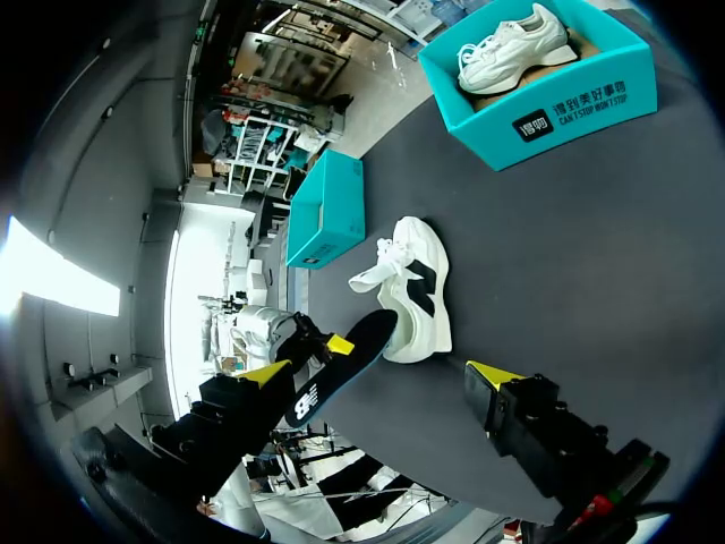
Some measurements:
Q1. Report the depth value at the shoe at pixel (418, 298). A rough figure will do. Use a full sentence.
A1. The shoe at pixel (418, 298) is at a depth of 40 cm.

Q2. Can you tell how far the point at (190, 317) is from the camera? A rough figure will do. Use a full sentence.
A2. The photo places the point at (190, 317) at a depth of 335 cm.

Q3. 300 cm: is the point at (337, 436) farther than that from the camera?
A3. no

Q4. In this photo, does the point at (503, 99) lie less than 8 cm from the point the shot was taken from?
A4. no

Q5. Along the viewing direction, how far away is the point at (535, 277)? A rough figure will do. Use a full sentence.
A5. From where the picture was taken, the point at (535, 277) is about 30 cm away.

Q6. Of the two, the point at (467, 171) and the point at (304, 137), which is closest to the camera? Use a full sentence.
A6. Of the point at (467, 171) and the point at (304, 137), the shallower in depth is the point at (467, 171).

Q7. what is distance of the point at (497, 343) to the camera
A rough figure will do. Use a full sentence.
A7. Looking through the camera, the point at (497, 343) is about 34 cm away.

